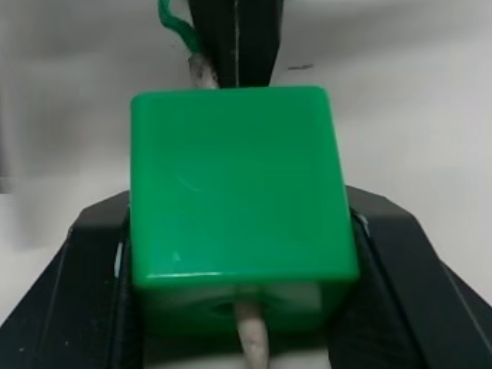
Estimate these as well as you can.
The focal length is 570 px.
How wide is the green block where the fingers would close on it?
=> Approx. 28 mm.
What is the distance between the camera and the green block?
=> Approx. 73 mm.
